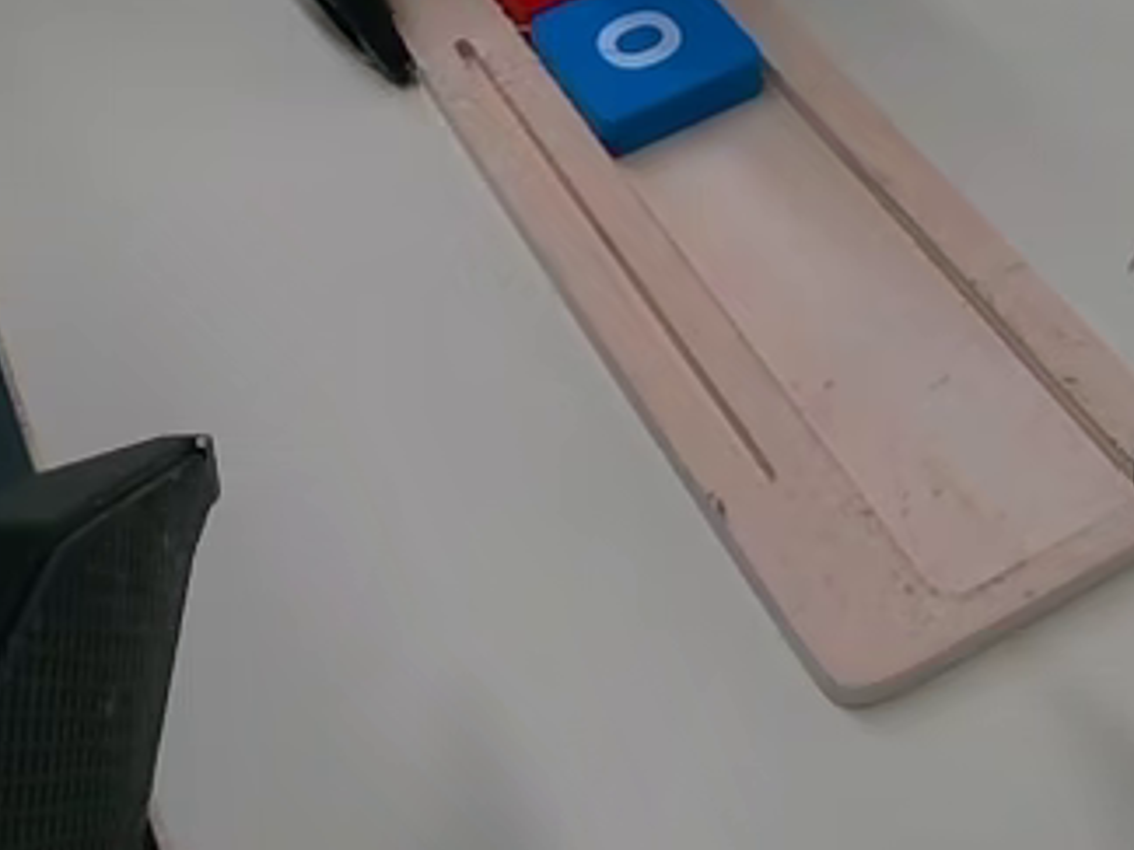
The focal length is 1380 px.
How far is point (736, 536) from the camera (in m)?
0.182
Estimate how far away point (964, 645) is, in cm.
16.8
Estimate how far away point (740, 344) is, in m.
0.201
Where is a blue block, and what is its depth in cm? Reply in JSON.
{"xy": [649, 54], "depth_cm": 23.0}
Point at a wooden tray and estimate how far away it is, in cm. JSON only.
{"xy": [890, 418], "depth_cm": 19.0}
